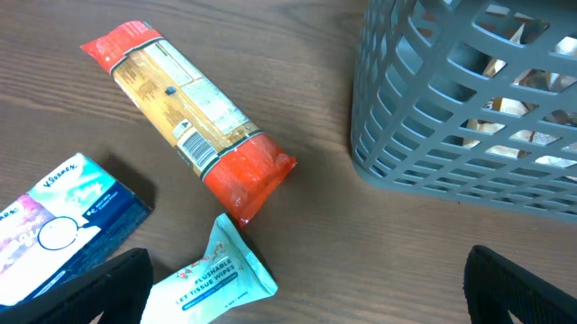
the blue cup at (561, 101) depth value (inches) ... No blue cup visible
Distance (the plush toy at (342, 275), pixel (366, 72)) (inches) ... Not in view
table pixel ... (306, 297)
